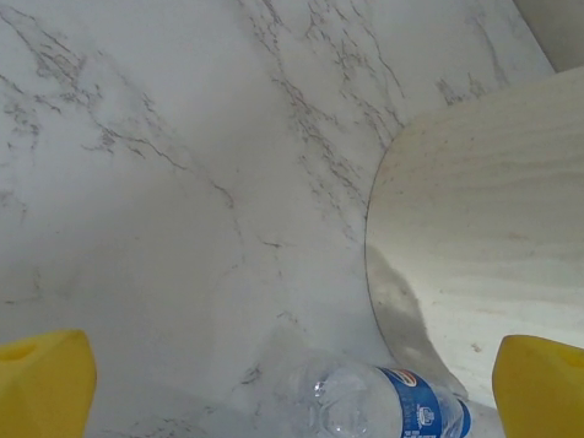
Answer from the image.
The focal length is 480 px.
Measured in 3D, the distance from the point at (x=38, y=64) to the point at (x=226, y=212) is 0.108 m.
Measured in 3D, the distance from the point at (x=298, y=317) to the point at (x=578, y=420) is 0.216 m.
Measured in 3D, the distance from the point at (x=389, y=373) to the point at (x=290, y=351) is 0.056 m.
Depth comparison of the point at (x=226, y=212) and the point at (x=308, y=199): the farther is the point at (x=308, y=199).
